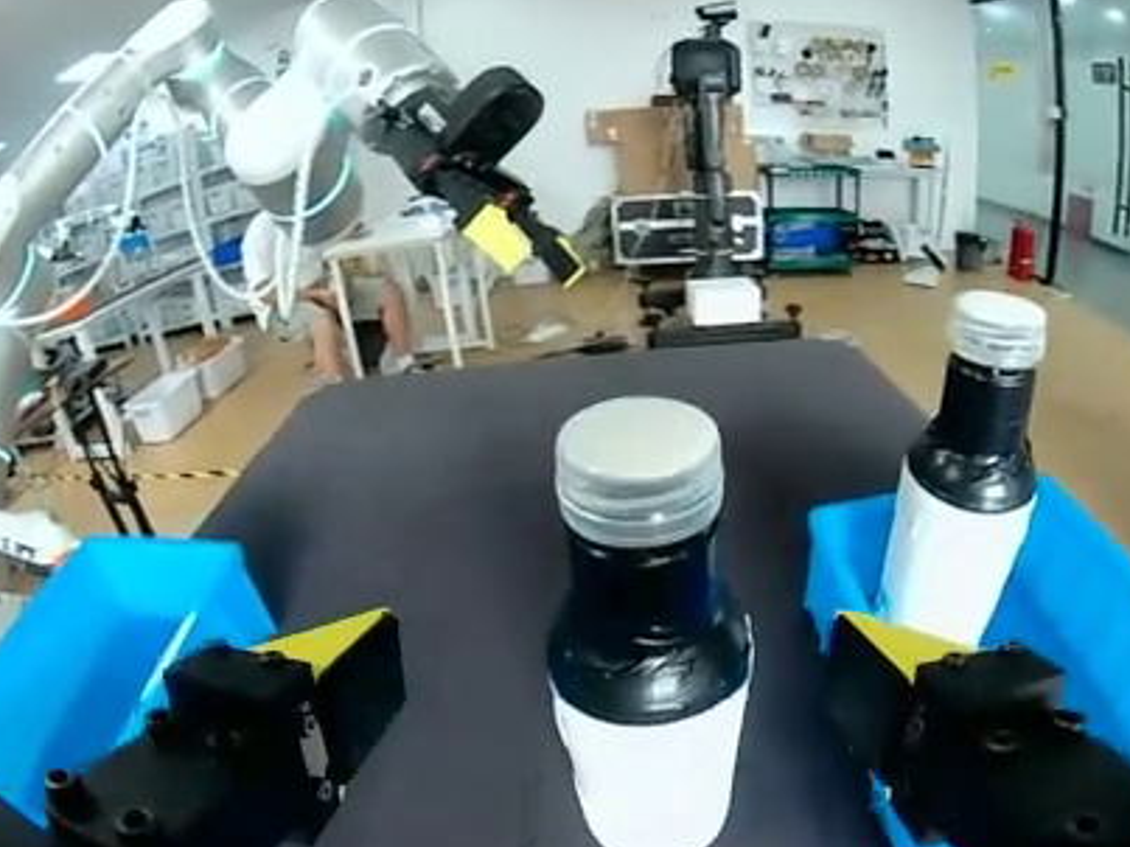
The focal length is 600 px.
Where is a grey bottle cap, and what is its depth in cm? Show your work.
Location: (637, 461)
Opposite edges: (556, 472), (722, 472)
Size in pixels = 722 - 556 = 166 px
True size ~ 3.7 cm
Depth = focal length * true size / size in pixels = 600 * 3.7 / 166 = 13.4 cm
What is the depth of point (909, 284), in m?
3.56
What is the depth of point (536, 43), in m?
3.64
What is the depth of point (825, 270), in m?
3.90
